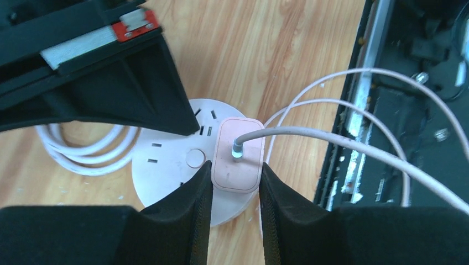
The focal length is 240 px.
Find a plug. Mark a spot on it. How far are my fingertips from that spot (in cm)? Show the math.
Where the fingertips would meet: pixel (237, 164), depth ≈ 14.9 cm
Plug: pixel (236, 168), depth ≈ 12.4 cm
Ahead = object depth − fingertip depth = 12.4 − 14.9 = -2.5 cm
Right of the fingertips ≈ 0.0 cm
Down from the fingertips ≈ -0.1 cm
Total distance = √(ahead² + right² + down²) = √((-2.5)² + 0.0² + (-0.1)²) = 2.5 cm
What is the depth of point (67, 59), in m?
0.10
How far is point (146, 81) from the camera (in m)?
0.14
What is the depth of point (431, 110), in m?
0.21
